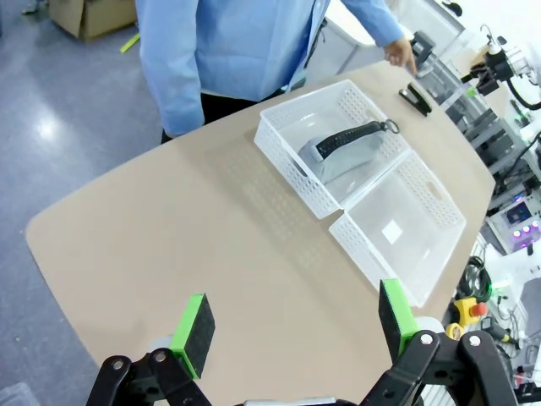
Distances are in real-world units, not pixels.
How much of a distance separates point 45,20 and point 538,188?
401.1 centimetres

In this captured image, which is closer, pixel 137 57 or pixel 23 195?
pixel 23 195

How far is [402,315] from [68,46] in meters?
2.336

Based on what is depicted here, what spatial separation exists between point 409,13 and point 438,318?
3.957m

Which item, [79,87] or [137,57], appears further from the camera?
[137,57]

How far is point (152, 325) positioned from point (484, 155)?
292.2 centimetres

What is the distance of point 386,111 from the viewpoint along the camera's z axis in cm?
79.1

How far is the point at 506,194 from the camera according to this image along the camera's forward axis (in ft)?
6.364

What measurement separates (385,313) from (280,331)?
0.333 m

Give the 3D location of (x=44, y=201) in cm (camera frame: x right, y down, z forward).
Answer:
(-105.9, -2.9, 115.0)

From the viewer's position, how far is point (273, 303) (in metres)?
0.447

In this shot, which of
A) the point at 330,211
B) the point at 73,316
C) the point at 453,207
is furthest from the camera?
the point at 453,207

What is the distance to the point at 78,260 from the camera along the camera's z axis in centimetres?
36.4

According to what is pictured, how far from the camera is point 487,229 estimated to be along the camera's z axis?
6.995 feet

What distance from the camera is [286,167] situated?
532 millimetres

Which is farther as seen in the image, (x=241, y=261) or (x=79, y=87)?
(x=79, y=87)

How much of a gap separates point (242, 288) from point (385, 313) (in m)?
0.332

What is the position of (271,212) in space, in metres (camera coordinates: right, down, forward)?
(-0.001, 0.008, 0.514)

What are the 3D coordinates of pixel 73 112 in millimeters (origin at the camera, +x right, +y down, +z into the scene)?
(-1096, -530, 1391)

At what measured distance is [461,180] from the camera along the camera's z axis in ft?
2.672

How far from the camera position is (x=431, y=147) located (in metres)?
0.811

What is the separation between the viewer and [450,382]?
88 mm

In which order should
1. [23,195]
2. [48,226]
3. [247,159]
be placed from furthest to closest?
[23,195], [247,159], [48,226]
